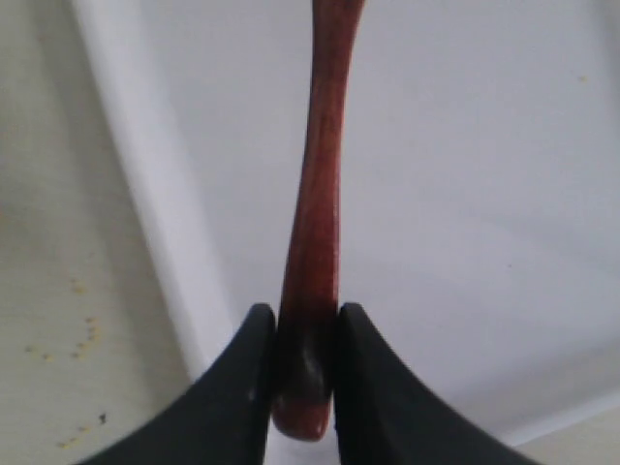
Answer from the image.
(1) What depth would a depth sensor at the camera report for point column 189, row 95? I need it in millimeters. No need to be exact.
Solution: 165
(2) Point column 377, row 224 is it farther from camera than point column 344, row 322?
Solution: Yes.
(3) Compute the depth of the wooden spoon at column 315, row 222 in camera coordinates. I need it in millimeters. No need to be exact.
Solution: 106
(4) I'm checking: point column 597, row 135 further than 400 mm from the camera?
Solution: No.
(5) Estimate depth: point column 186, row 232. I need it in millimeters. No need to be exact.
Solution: 162
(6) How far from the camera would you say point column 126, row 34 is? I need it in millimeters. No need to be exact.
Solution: 160
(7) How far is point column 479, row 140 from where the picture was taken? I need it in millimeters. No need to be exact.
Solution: 176
